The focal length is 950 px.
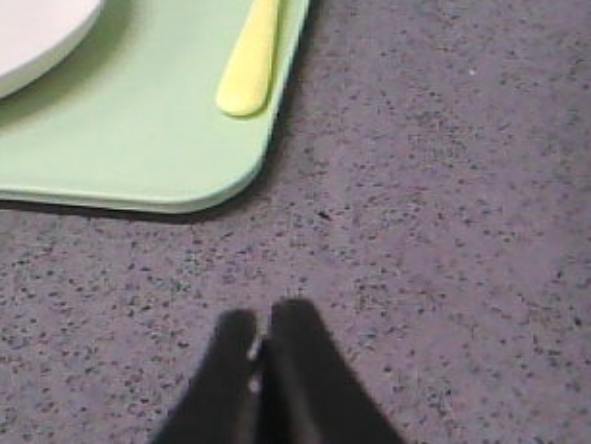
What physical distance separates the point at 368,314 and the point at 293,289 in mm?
29

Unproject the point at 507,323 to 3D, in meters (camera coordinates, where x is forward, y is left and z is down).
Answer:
(0.328, -0.071, 0.034)

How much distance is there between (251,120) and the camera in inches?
16.06

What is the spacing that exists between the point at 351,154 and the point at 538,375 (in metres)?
0.123

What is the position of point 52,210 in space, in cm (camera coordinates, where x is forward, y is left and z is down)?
(37.9, 9.7, -0.5)

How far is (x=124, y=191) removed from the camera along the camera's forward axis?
0.379 m

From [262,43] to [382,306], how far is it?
158 mm

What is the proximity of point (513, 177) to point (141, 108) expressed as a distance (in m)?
0.163

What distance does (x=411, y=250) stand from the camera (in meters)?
0.354

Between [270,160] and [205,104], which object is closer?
[270,160]

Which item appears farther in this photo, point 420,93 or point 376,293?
point 420,93

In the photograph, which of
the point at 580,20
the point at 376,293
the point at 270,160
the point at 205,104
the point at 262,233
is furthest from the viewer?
the point at 580,20

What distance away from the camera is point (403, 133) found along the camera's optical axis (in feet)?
1.313

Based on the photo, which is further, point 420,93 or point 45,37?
point 45,37

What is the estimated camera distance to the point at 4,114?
42.1 cm

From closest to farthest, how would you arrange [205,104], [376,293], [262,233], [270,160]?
[376,293] → [262,233] → [270,160] → [205,104]

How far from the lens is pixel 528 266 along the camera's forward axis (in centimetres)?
34.6

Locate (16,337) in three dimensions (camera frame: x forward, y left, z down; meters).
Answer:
(0.335, 0.098, 0.040)

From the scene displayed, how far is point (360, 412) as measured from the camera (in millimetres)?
89

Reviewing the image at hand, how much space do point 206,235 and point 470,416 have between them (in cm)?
11.9

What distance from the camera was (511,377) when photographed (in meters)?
0.314

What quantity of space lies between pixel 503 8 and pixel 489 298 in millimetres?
187

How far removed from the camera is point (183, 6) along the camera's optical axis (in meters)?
0.478
